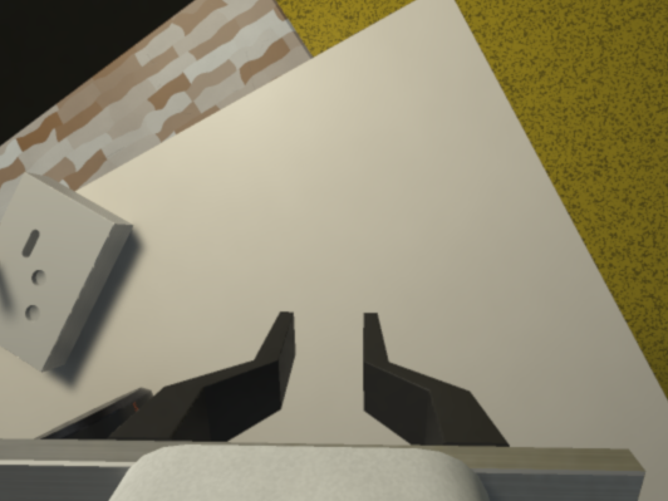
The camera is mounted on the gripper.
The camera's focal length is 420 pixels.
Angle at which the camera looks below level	80°
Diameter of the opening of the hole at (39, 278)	0.01 m
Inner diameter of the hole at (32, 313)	0.01 m
